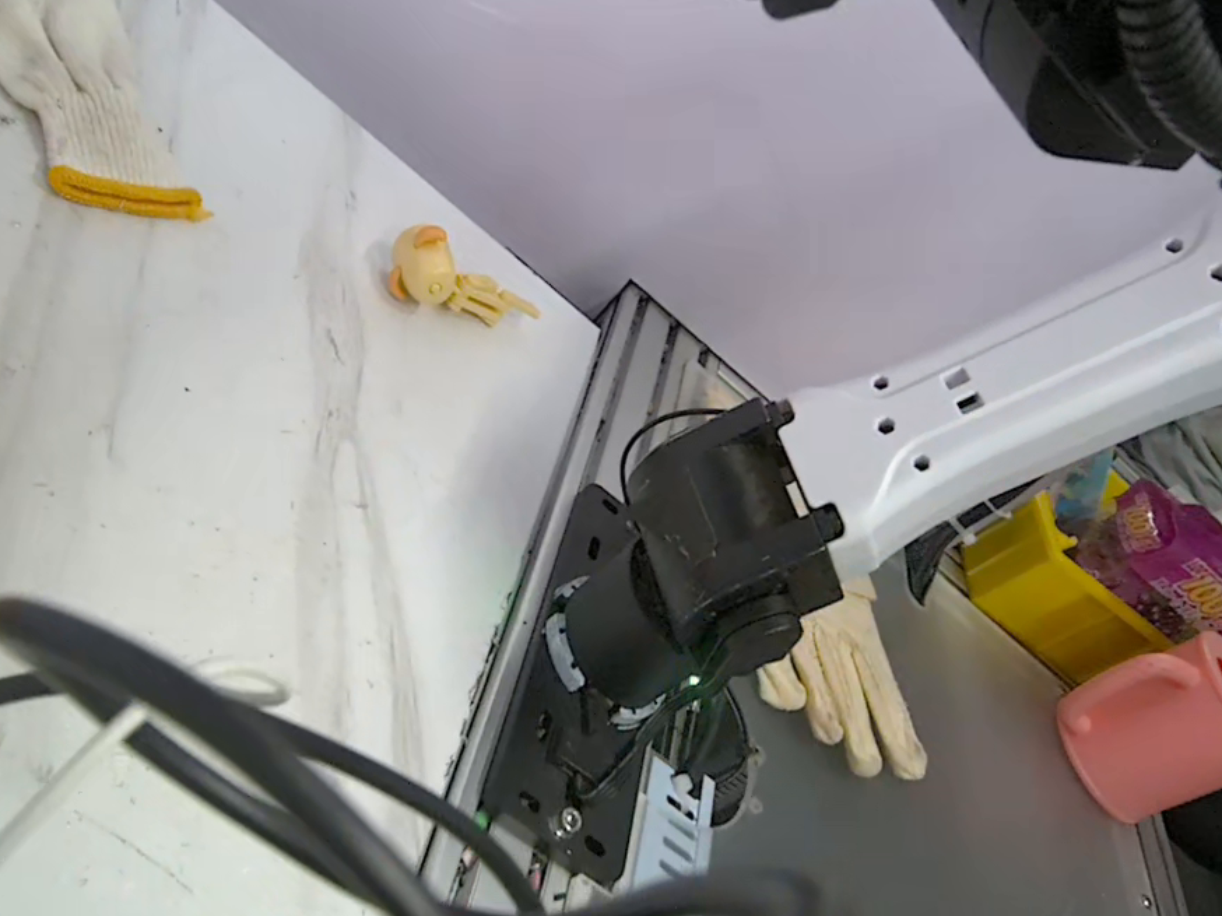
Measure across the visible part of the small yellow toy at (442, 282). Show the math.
Actual span ≈ 7.5 cm
Endpoints: (394, 242), (495, 326)
Apparent span = √((495 - 394)² + (326 - 242)²) = 131 px
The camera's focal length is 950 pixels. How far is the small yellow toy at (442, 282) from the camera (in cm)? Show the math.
Distance from the camera = focal length × actual span / apparent span = 950 × 7.5 / 131 = 54.4 cm
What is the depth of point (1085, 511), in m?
0.76
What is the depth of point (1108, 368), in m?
0.33
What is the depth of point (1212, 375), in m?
0.32
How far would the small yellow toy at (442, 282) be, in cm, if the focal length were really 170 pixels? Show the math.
Distance from the camera = focal length × actual span / apparent span = 170 × 7.5 / 131 = 9.7 cm
